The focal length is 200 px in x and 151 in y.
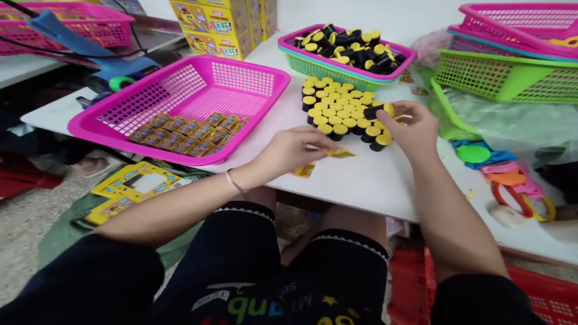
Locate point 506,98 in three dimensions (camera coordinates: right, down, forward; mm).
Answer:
(380, -146, 297)

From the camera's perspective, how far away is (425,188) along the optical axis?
0.294m

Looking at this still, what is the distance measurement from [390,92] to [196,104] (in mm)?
555

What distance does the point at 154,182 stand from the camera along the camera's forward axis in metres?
0.864

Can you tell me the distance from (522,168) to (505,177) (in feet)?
0.185

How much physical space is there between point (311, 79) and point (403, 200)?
0.427 m

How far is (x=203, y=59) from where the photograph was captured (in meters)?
0.440

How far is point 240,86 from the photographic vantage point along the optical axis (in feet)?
1.625

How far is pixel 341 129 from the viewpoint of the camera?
39.1 centimetres

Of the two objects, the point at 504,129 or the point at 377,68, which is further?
the point at 377,68

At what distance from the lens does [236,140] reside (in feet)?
1.019

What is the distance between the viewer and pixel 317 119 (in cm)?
40.4

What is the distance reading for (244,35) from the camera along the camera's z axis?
535 millimetres

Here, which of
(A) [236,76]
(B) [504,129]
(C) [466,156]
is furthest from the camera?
(A) [236,76]

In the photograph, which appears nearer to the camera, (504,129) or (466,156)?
(504,129)

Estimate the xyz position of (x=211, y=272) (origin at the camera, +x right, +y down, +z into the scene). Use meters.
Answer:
(-0.158, 0.297, 0.471)

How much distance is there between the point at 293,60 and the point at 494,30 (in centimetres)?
41.9

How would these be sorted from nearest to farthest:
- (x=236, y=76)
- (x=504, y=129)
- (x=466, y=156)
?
(x=504, y=129) → (x=466, y=156) → (x=236, y=76)

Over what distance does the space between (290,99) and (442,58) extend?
37.2 centimetres

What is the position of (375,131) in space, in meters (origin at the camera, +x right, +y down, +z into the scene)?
(0.180, -0.085, 0.389)

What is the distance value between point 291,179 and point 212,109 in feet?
0.976

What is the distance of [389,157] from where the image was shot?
0.406 metres
